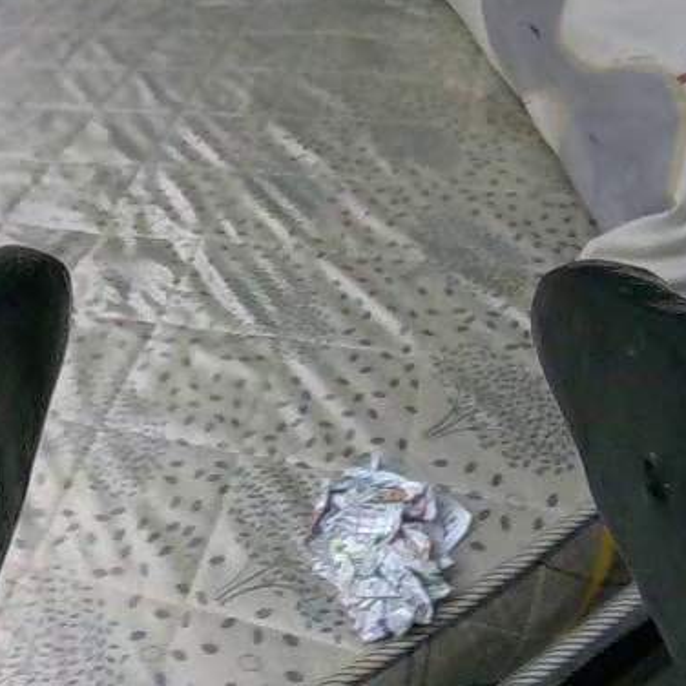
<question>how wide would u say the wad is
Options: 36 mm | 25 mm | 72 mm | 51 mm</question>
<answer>72 mm</answer>
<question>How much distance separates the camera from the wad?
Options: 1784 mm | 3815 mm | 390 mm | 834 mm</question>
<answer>390 mm</answer>
